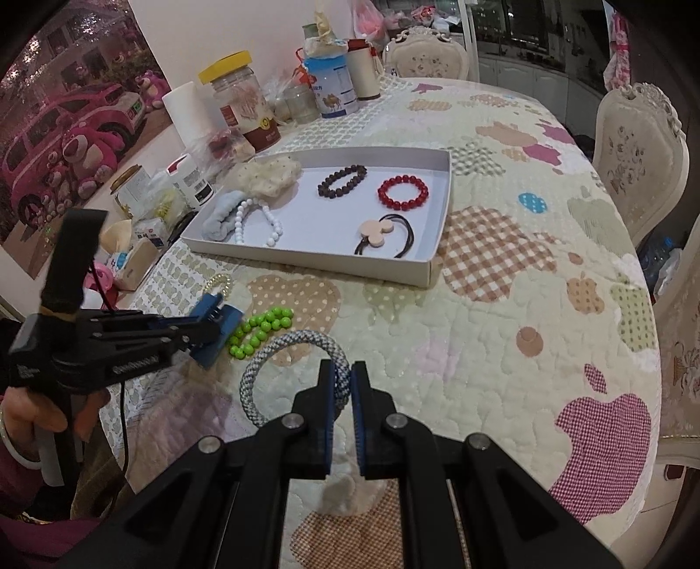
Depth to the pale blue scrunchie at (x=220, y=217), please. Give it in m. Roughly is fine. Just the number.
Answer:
0.32
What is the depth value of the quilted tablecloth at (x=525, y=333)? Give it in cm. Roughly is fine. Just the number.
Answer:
18
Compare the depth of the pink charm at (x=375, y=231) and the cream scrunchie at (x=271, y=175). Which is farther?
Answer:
cream scrunchie
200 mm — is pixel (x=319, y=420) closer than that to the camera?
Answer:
Yep
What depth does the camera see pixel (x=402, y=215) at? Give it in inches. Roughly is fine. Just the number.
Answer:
11
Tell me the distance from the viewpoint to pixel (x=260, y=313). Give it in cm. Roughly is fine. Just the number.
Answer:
26
